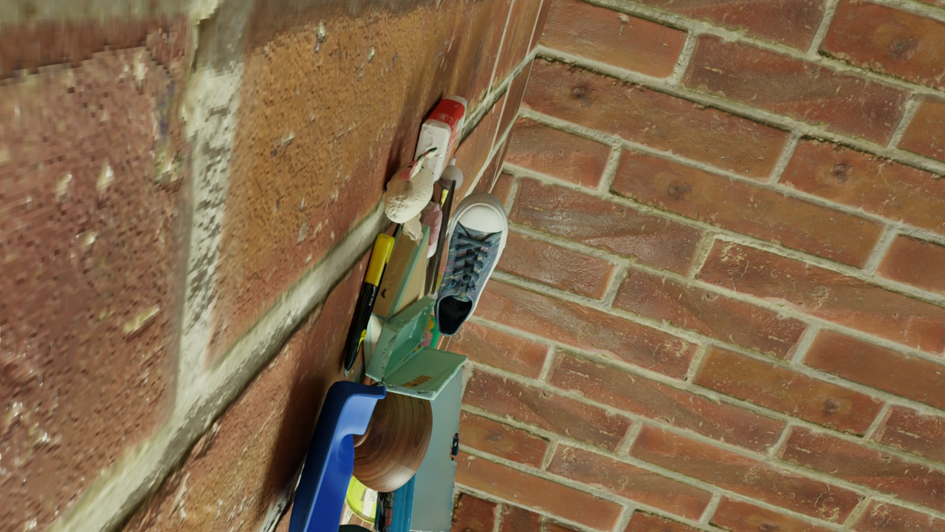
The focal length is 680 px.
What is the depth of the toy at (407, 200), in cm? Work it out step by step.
Edge pixels: (435, 147), (411, 240)
Physical span across the view ~ 10.2 cm
Span in pixels = sqrt((435 - 411)**2 + (240 - 147)**2) = 96 px
Distance = focal length * physical span / span in pixels = 680 * 10.2 / 96 = 72.2 cm
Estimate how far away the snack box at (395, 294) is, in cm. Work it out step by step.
Edge pixels: (423, 226), (376, 381)
Physical span across the view ~ 21.3 cm
Span in pixels = sqrt((423 - 376)**2 + (381 - 226)**2) = 162 px
Distance = focal length * physical span / span in pixels = 680 * 21.3 / 162 = 89.4 cm
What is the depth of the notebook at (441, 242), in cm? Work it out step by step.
Edge pixels: (448, 179), (429, 294)
Physical span across the view ~ 18.5 cm
Span in pixels = sqrt((448 - 429)**2 + (294 - 179)**2) = 117 px
Distance = focal length * physical span / span in pixels = 680 * 18.5 / 117 = 107.5 cm
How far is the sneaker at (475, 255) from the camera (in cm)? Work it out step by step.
Edge pixels: (485, 192), (453, 335)
Physical span across the view ~ 21.4 cm
Span in pixels = sqrt((485 - 453)**2 + (335 - 192)**2) = 147 px
Distance = focal length * physical span / span in pixels = 680 * 21.4 / 147 = 99.0 cm
